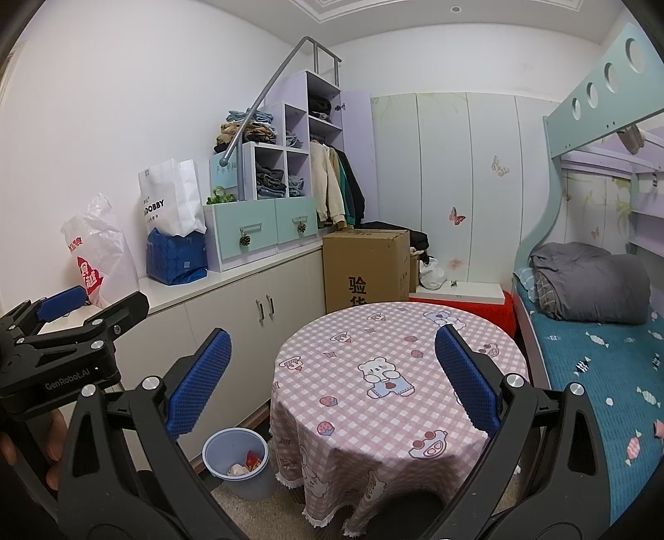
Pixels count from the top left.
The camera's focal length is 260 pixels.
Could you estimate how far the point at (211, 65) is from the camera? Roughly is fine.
~1.2 m

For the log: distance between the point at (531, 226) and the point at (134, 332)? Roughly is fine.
~2.3 m

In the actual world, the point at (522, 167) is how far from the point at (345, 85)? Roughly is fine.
~1.6 m

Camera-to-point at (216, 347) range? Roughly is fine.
~0.1 m

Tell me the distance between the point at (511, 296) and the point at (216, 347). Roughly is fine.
~2.1 m

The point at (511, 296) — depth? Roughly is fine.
~1.6 m

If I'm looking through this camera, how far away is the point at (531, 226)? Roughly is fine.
~1.5 m

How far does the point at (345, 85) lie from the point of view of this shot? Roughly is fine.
~1.9 m

